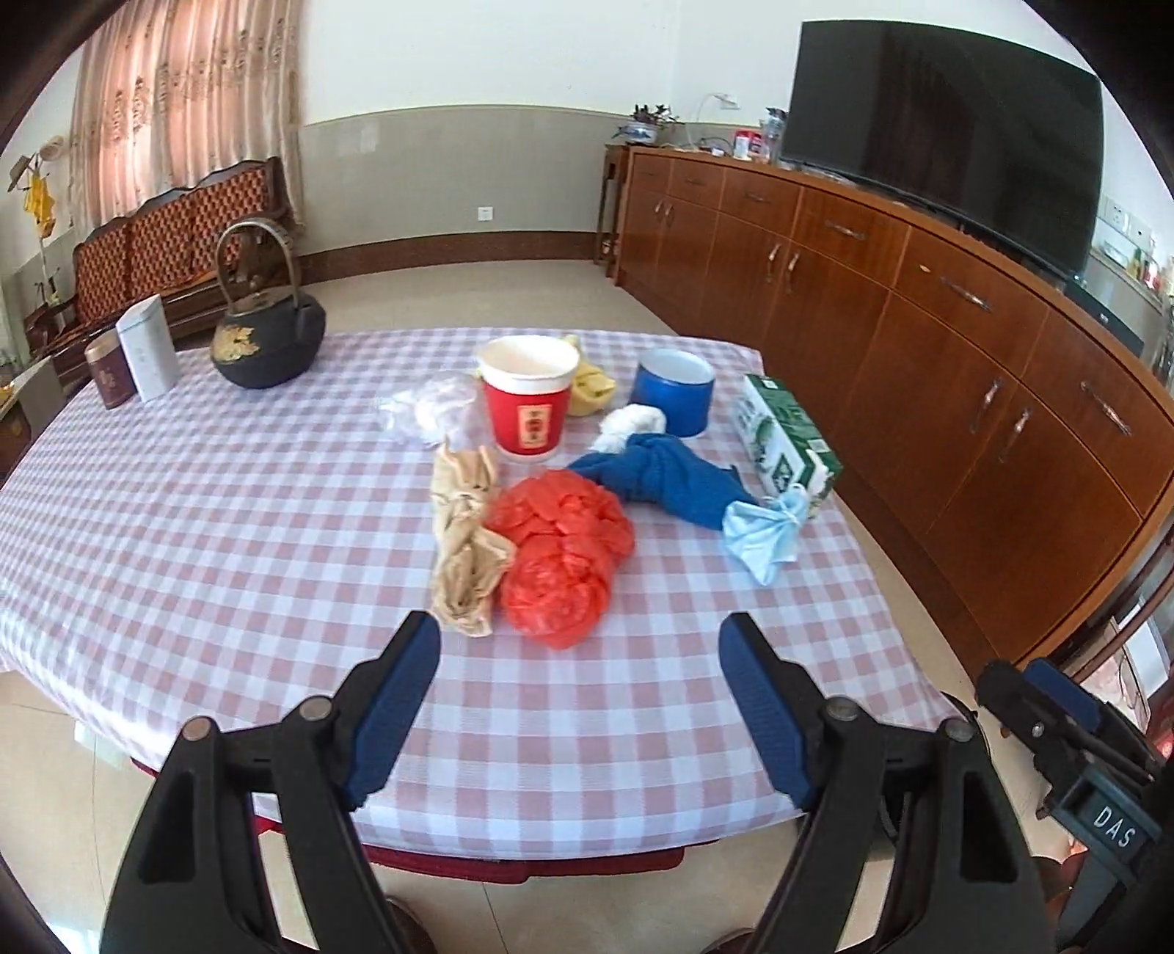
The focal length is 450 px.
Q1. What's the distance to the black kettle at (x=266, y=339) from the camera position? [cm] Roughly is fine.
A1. 36

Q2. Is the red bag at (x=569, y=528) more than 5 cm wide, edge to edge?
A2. yes

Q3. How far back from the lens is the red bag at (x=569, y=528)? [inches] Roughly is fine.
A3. 9

